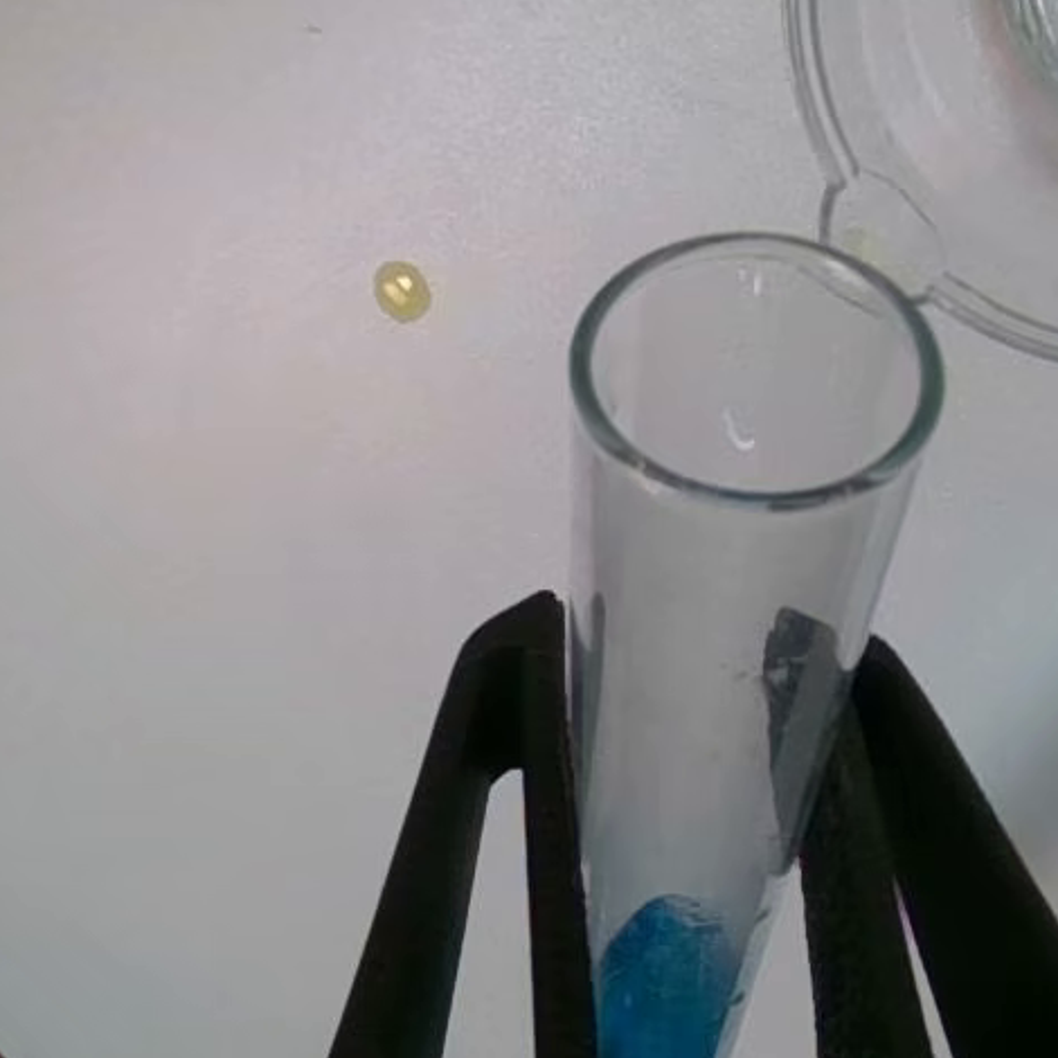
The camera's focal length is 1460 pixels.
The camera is 8.9 inches above the table.
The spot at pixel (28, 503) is 0.0 inches above the table.
